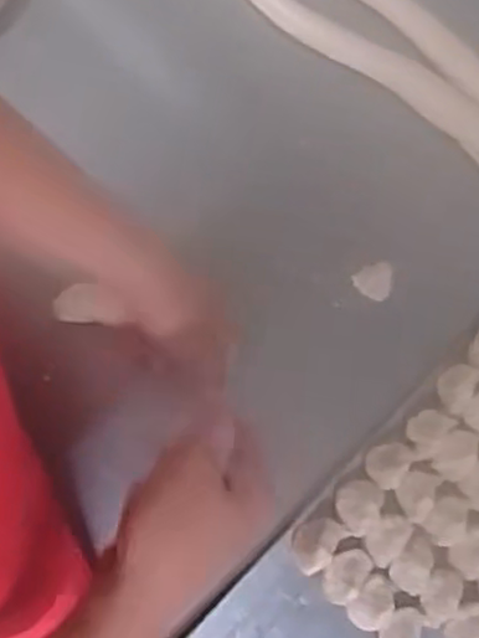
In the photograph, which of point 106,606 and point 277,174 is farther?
point 277,174

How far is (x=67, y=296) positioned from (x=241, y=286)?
0.456 feet

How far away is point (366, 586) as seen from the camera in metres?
0.569

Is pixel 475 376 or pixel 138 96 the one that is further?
pixel 138 96

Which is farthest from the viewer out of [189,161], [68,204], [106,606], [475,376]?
[189,161]

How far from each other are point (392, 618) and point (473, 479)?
11.1 cm

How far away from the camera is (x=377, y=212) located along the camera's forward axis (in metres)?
0.644

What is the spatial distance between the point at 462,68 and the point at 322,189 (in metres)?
0.147

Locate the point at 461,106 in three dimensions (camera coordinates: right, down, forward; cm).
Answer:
(17.5, -16.9, 64.9)

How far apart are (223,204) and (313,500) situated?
242 millimetres

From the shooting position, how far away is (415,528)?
0.586 metres

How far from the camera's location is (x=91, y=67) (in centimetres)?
69.6

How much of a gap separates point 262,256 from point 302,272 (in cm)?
3.4

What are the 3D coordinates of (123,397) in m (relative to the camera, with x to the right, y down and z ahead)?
(-0.088, 0.059, 0.620)

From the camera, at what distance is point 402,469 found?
0.579 meters

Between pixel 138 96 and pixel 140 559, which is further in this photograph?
pixel 138 96

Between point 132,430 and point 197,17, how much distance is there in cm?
34.9

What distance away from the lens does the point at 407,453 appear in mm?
592

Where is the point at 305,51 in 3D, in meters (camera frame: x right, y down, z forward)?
(0.055, -0.221, 0.671)

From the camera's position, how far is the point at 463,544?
0.584 meters

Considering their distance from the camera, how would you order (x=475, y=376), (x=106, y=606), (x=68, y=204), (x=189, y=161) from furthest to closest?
(x=189, y=161) > (x=475, y=376) > (x=68, y=204) > (x=106, y=606)

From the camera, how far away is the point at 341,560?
569 mm

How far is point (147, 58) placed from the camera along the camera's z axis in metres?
0.695
